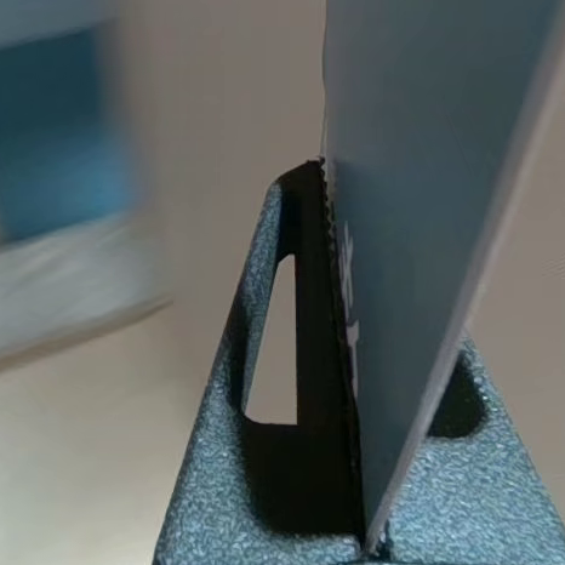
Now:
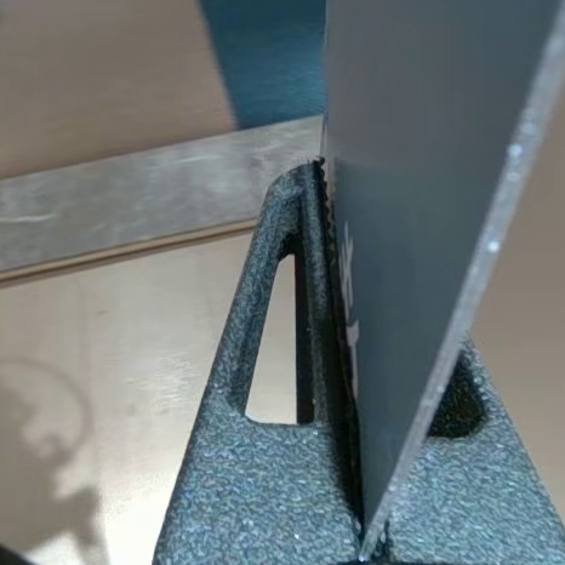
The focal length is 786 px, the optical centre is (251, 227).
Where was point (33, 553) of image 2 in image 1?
out of view
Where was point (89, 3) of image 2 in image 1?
out of view
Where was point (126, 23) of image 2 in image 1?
out of view
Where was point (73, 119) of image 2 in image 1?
out of view
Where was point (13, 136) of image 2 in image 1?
out of view
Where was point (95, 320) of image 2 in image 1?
out of view
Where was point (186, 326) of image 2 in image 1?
out of view
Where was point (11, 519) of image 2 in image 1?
out of view
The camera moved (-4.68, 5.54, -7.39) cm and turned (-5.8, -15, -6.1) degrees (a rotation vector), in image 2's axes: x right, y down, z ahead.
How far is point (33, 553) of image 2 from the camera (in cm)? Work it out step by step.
Same point in image 1: out of view, so can't triangulate
Depth by eye ≈ 100.2 cm
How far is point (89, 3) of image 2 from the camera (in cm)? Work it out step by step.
Same point in image 1: out of view, so can't triangulate
Depth by eye ≈ 181.0 cm
